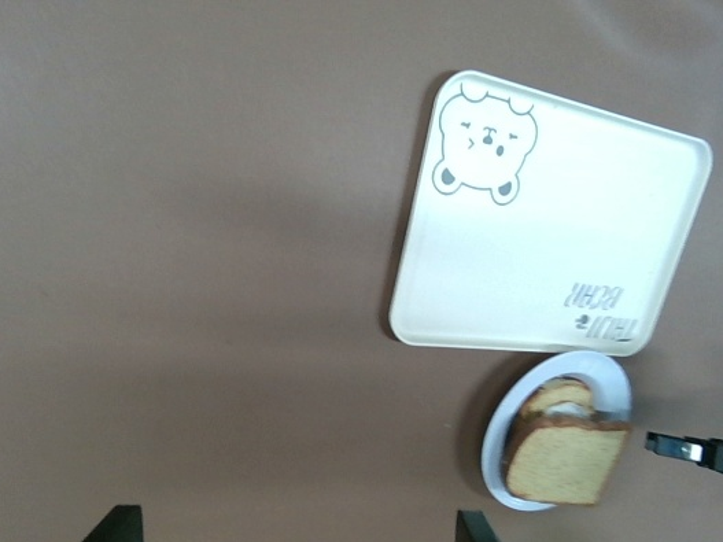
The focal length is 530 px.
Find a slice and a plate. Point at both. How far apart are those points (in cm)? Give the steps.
Slice: at (563, 456), depth ≈ 61.4 cm
Plate: at (590, 367), depth ≈ 63.3 cm
Gap across the image ≈ 11.0 cm
Depth gap = 63.3 - 61.4 = 1.9 cm
Total distance = √(gap across the image² + depth gap²) = √(11.0² + 1.9²) = 11.2 cm
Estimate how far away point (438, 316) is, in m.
0.566
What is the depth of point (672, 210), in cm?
63.3
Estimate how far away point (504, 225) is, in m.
0.557
